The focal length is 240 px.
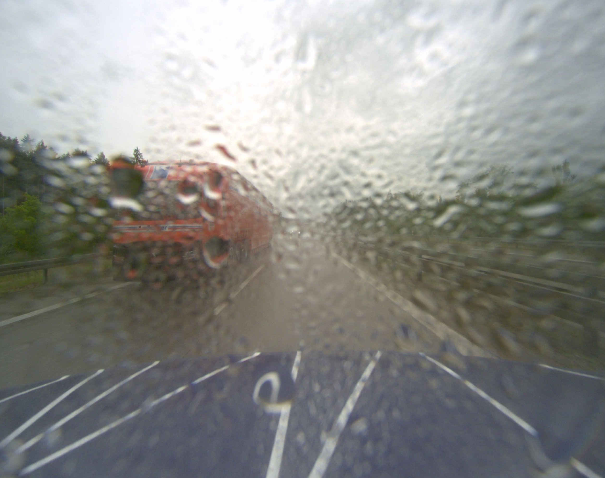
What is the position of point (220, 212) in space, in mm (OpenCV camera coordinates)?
(-2740, -871, 7788)

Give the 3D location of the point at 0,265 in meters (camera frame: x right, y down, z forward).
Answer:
(-26.86, 2.31, 20.80)

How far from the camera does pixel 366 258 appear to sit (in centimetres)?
1318

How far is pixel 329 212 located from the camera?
360 cm

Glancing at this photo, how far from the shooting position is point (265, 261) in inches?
463

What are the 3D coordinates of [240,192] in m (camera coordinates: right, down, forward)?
(-2.68, -2.00, 10.08)

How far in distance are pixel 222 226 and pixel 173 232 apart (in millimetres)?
1909

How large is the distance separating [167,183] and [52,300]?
423 centimetres

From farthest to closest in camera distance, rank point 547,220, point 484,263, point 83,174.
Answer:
point 547,220
point 83,174
point 484,263

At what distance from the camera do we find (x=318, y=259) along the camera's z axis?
1191 centimetres

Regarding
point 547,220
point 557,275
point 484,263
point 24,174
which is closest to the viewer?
point 557,275

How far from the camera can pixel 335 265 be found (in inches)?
404

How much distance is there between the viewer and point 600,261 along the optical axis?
11179 millimetres

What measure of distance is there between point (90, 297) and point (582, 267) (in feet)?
57.1

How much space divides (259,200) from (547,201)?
76.5 ft

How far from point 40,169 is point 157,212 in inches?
3206

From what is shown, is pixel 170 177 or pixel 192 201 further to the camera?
pixel 192 201

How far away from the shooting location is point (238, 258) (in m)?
9.91

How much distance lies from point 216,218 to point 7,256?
91.4 ft

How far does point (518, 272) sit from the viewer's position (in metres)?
9.27

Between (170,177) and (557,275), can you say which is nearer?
(170,177)

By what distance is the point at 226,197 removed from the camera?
27.5ft

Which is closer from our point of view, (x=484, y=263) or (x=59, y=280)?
(x=59, y=280)
